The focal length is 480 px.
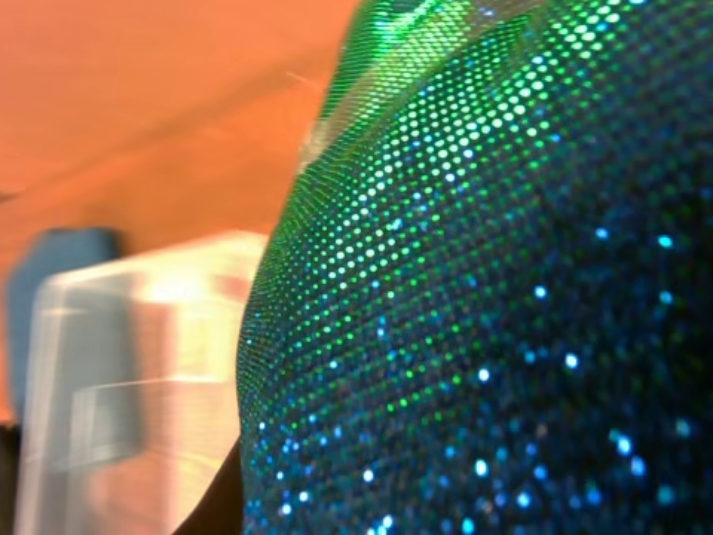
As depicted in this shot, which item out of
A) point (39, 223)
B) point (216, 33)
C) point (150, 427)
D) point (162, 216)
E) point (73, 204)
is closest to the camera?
point (216, 33)

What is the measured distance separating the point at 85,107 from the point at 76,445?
0.383 metres

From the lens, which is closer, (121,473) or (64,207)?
(121,473)

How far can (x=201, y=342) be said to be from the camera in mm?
479

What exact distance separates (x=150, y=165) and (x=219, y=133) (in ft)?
0.422

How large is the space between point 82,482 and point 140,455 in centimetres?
9.0

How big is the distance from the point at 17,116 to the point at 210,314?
0.372 meters

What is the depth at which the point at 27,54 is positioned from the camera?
0.444 metres

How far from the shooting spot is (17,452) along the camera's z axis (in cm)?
53.3

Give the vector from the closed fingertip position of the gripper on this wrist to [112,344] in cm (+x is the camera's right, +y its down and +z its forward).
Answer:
(-22.9, 4.1, 35.5)

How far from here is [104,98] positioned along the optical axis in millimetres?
522

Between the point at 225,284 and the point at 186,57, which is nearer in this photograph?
the point at 225,284

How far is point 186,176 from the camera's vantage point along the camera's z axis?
0.552 m

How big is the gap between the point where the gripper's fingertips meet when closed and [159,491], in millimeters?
475

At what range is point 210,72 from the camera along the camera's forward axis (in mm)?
479

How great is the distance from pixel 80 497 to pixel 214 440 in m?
0.128

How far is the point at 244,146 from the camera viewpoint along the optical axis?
507 millimetres

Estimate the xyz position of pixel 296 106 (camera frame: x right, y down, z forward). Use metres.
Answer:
(-0.061, -0.161, 0.475)

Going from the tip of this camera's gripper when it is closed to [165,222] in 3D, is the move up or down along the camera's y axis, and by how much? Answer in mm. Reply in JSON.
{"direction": "up", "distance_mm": 89}

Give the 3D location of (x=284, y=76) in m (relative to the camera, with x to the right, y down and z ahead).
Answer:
(-0.074, -0.195, 0.486)

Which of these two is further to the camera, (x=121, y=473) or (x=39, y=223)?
(x=39, y=223)

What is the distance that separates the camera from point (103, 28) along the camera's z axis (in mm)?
413

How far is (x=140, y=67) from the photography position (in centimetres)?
46.9

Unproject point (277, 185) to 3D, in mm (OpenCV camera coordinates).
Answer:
(-79, -81, 469)

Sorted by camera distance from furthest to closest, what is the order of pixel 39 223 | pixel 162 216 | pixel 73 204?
pixel 39 223, pixel 73 204, pixel 162 216

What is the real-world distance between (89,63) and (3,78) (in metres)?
0.115
